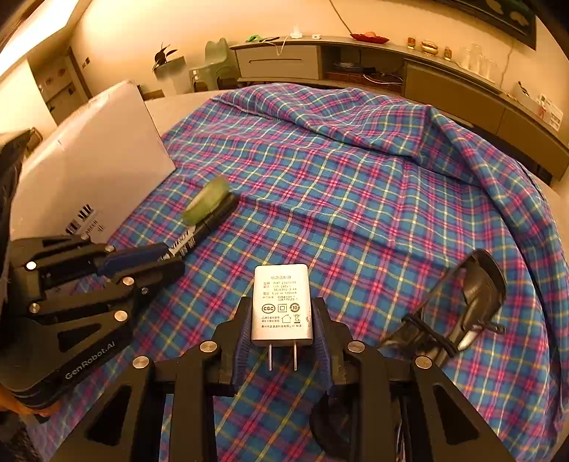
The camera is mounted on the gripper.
How far are the white charger seen at (282,305) and the surface at (150,225) from each other? (in centimeters) Round it. Answer: 15
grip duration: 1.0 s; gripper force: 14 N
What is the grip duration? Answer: The grip duration is 1.0 s.
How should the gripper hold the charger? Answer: Gently by its sides, avoiding the prongs
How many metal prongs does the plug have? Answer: Two
Next, the distance between the surface at (187,311) and the surface at (194,60). (in centimeters) Round it. Answer: 244
How far from the camera would you say the white charger seen at (282,305) is? (in centimeters) Round it. Answer: 11
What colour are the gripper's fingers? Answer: Black
